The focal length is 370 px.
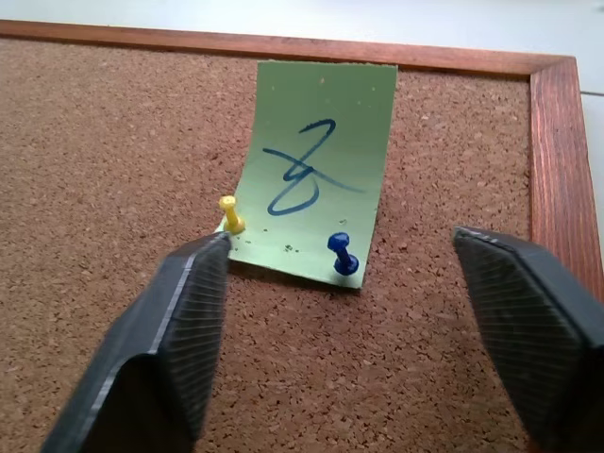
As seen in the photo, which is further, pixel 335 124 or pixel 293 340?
pixel 335 124

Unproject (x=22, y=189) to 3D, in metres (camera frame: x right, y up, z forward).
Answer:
(-0.115, 0.015, 0.152)

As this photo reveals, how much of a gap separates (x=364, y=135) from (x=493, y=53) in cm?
9.4

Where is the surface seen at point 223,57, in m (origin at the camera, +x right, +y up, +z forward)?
(-0.040, 0.092, 0.200)

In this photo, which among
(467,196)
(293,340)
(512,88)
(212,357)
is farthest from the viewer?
(512,88)

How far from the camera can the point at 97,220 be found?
0.138 meters

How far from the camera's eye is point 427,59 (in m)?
0.174

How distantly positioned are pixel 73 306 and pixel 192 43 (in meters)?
0.158

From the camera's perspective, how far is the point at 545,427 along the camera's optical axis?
0.213 feet

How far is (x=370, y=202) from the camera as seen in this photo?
125 mm

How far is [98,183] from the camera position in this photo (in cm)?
15.0

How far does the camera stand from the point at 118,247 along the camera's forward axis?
0.129 meters

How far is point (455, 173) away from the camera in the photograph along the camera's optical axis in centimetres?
13.3

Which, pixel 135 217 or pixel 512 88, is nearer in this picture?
pixel 135 217

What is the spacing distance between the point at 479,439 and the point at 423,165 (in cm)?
8.9

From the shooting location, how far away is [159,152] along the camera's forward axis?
0.516 feet

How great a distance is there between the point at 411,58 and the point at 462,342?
137 mm

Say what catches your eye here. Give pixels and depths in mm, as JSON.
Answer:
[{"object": "yellow pushpin", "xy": [230, 215], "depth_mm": 123}, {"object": "green note", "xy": [311, 170], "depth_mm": 135}, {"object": "blue pushpin", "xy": [342, 254], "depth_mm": 104}]
